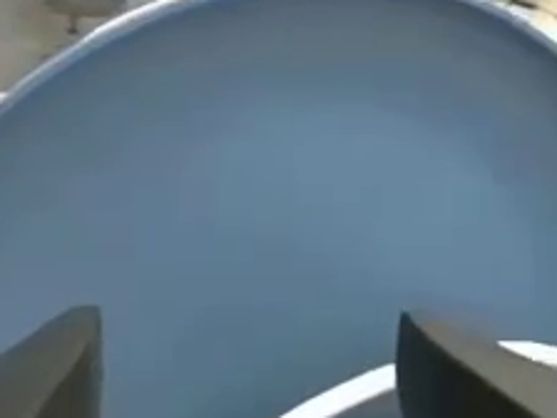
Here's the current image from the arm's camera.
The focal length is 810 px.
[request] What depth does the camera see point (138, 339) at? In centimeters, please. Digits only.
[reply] 19.4
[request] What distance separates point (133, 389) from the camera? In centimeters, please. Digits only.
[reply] 19.5
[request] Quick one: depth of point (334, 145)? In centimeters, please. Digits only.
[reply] 20.9
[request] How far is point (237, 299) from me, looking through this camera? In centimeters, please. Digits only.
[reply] 20.6
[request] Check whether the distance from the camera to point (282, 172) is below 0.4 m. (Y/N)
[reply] Y
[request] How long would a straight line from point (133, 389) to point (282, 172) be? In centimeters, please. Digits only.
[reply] 6.5
